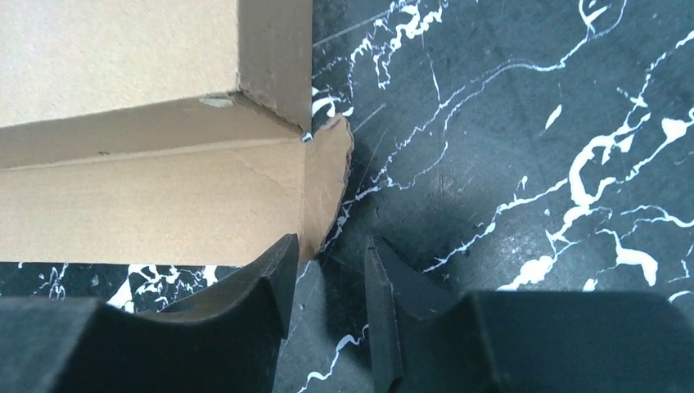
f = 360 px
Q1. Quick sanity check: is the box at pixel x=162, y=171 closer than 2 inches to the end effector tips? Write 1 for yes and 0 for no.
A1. 0

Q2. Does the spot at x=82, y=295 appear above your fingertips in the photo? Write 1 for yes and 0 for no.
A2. 0

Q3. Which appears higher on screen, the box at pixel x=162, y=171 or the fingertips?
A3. the box at pixel x=162, y=171

